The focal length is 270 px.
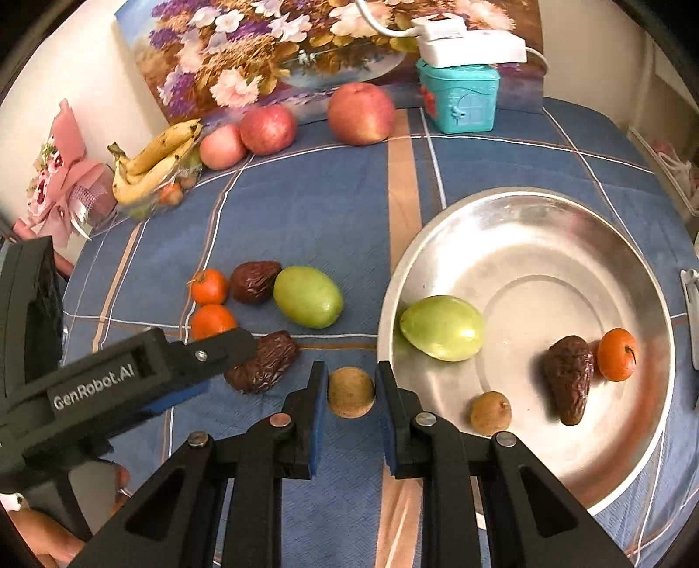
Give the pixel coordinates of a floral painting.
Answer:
(271, 43)

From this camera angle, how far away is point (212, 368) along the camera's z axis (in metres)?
0.10

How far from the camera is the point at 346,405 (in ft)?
0.37

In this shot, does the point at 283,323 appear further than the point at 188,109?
No

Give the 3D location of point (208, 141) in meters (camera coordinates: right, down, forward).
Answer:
(-0.193, -0.218, 0.286)

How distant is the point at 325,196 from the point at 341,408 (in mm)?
193

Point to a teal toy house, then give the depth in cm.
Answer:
(458, 96), 19.8 cm

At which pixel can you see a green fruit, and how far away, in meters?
(441, 327), 0.133 meters

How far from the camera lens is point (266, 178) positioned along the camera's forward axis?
10.95 inches

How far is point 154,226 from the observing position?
0.32m

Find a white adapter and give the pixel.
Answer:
[472,43]

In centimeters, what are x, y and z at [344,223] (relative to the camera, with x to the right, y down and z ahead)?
(-0.3, -6.5, 21.9)

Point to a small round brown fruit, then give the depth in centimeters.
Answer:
(351, 393), 11.2 centimeters

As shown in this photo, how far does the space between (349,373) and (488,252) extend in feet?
0.45

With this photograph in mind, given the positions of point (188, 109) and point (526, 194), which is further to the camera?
point (188, 109)

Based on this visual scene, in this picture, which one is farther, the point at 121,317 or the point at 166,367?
the point at 121,317

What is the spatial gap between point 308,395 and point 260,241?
0.18m

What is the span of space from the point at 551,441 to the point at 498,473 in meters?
0.12

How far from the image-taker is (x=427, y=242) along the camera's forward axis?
0.533 feet

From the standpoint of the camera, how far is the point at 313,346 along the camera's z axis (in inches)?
7.31

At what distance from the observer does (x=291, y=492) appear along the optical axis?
0.479 feet

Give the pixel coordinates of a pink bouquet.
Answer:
(65,183)

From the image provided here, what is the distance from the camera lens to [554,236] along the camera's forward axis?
0.531ft
